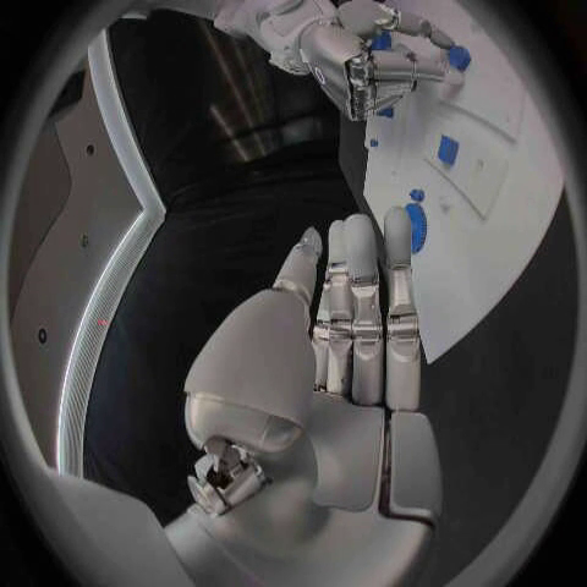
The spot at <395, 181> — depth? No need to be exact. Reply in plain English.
Looking through the camera, the spot at <395, 181> is about 11 in away.
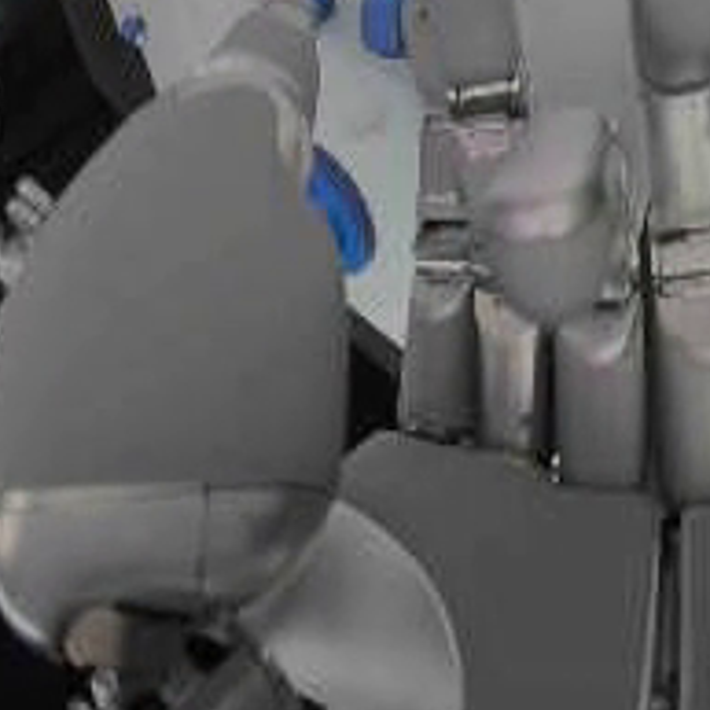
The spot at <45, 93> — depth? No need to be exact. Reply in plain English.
Looking through the camera, the spot at <45, 93> is about 39 in away.
